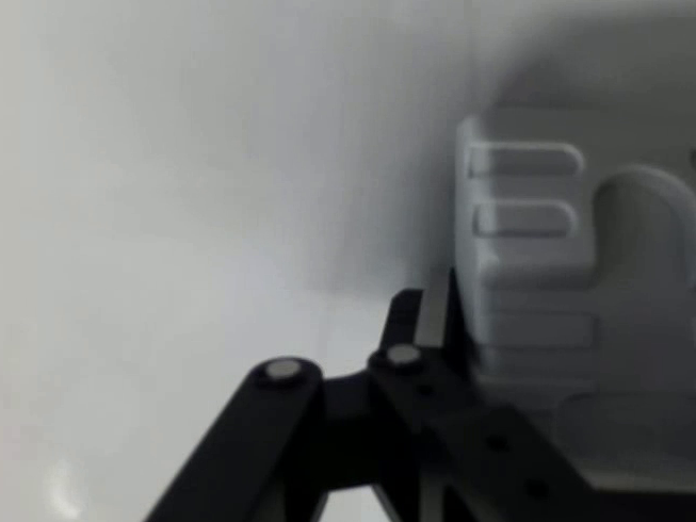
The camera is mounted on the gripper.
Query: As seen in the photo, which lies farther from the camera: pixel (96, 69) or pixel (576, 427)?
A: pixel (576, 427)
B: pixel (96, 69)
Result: B
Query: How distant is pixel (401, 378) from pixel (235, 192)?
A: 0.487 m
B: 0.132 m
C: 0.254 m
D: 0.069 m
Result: D
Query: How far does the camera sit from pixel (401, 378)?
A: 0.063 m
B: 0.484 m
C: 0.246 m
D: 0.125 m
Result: D
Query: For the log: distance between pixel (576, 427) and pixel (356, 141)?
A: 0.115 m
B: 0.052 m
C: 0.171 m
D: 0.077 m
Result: D
